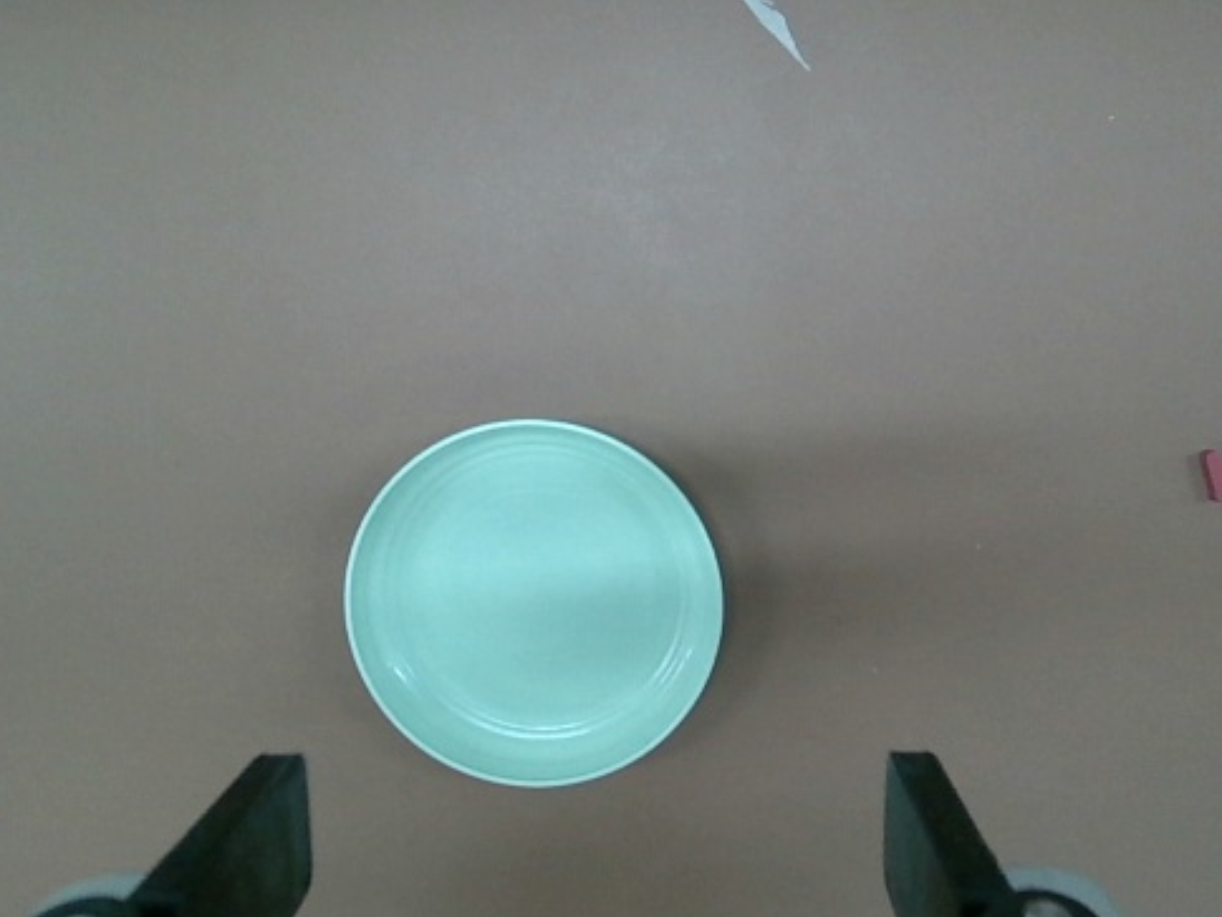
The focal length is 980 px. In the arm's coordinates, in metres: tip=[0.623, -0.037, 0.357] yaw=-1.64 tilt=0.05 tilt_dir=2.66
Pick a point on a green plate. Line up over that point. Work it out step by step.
Green plate: at (533, 577)
Where the gripper would land: (656, 431)
Gap right in the picture: about -0.067 m
Gap up in the picture: about -0.076 m
Picture right, in the arm's axes = (cos(yaw), sin(yaw)) = (cos(-1.64), sin(-1.64)) = (-0.069, -0.998)
Picture up, in the arm's axes = (-sin(yaw), cos(yaw)) = (0.998, -0.069)
Move = gap right * picture right + gap up * picture up = -0.067 * (-0.069, -0.998) + (-0.076) * (0.998, -0.069) = (-0.071, 0.072) m
Goal = tip + move = (0.623, -0.037) + (-0.071, 0.072) = (0.552, 0.035) m
Length of the move = sqrt((-0.071)^2 + 0.072^2) = 0.101 m
Lined up to begin with (within 0.02 m)? 0.101 >= 0.02, so no
